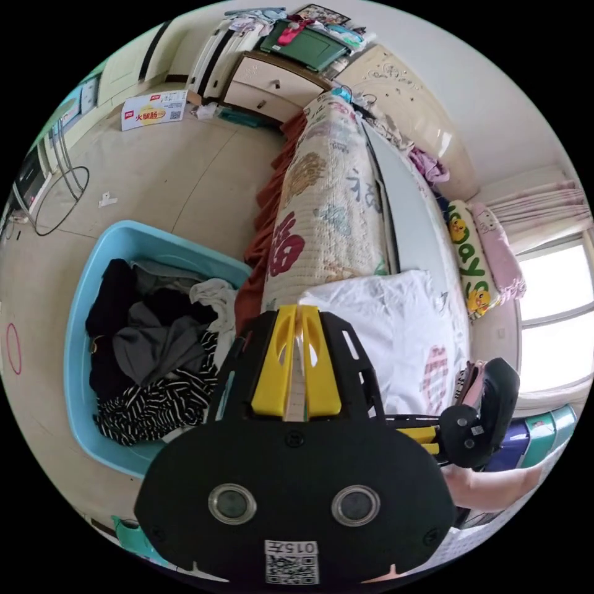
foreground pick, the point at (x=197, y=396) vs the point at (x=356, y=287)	point at (x=356, y=287)
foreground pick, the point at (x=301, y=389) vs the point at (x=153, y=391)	point at (x=301, y=389)
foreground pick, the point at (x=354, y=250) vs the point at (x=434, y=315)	point at (x=354, y=250)
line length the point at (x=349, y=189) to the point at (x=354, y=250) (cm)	16.9
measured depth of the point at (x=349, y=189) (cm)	33.4
